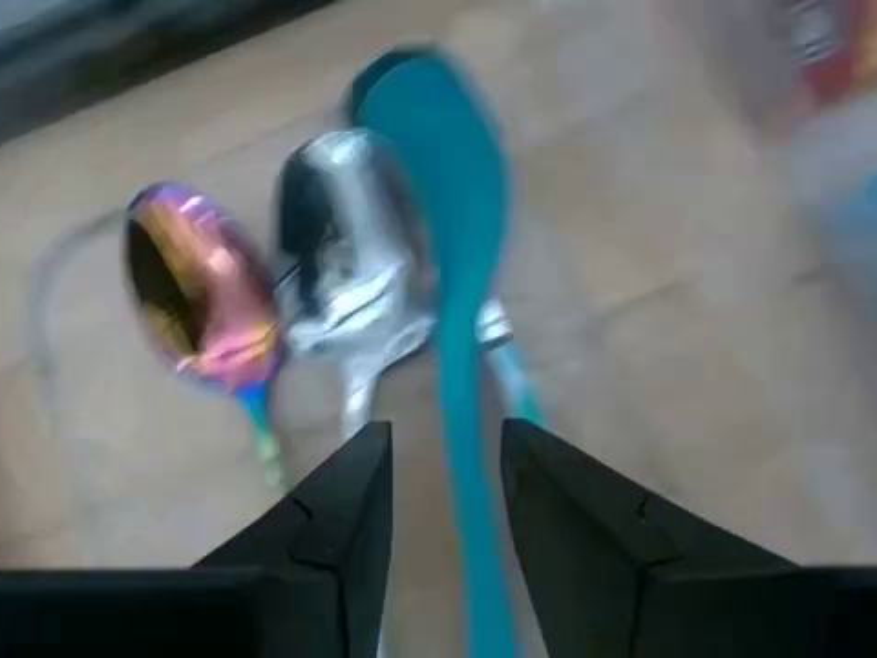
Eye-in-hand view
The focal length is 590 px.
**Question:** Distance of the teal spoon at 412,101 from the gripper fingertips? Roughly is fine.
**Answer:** It's 3 inches.

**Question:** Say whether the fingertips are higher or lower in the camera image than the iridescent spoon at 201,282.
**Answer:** The fingertips are lower in the camera image.

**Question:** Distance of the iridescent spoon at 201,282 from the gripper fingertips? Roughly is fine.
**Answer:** It's 3 inches.

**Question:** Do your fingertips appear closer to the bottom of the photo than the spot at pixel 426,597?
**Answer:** No.

